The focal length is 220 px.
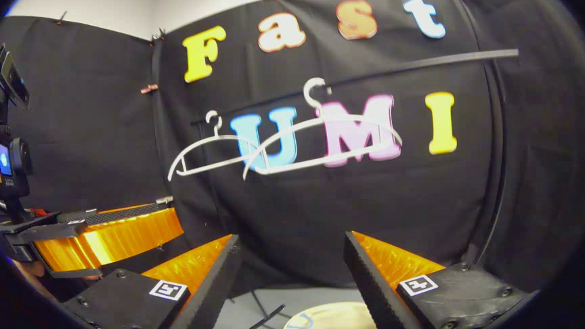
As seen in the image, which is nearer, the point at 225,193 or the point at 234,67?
the point at 234,67

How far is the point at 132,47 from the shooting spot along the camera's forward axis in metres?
0.843

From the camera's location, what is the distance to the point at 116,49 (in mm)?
741

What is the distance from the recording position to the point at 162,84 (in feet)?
3.307

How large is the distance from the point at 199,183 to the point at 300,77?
0.810m

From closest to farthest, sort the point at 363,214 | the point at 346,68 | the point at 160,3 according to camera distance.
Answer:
the point at 346,68, the point at 363,214, the point at 160,3

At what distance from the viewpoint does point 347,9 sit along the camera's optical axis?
768 millimetres

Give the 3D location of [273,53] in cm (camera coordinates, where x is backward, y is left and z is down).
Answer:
(-87.9, 8.9, -57.5)

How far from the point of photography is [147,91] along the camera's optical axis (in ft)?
3.221

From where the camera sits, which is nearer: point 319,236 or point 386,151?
point 386,151

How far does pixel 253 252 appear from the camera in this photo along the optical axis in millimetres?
1207

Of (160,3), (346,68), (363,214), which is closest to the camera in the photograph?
(346,68)

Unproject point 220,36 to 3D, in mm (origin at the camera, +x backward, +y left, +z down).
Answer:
(-900, 380, -746)

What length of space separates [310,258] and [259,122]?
35.17 inches

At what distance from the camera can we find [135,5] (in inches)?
41.39

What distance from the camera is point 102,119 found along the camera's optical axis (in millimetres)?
777

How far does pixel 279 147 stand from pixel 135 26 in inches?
72.04

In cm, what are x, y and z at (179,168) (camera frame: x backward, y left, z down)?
(-108.7, 61.9, 3.9)

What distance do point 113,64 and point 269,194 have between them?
3.923ft

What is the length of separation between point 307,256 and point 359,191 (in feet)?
1.741

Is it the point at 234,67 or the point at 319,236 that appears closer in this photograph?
the point at 234,67

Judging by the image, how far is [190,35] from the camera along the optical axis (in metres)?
0.927

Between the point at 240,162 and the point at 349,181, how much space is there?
55.0cm
